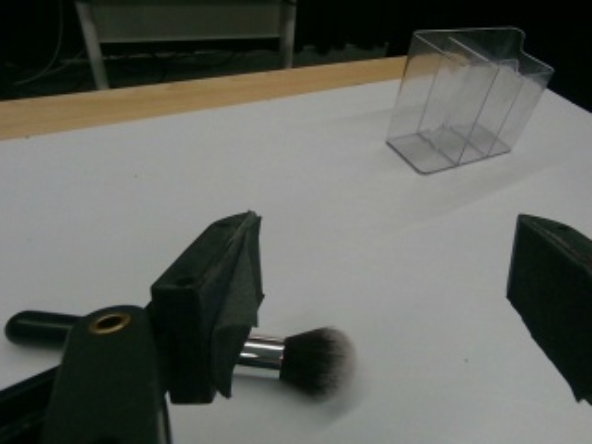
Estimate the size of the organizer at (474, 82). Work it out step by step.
Physical span ≈ 12.7 cm
Edge pixels: (454, 166), (489, 27)
Span in pixels = sqrt((489 - 454)^2 + (166 - 27)^2) = 143 px
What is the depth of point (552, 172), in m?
0.396
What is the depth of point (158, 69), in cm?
184.7
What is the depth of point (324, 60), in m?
2.240
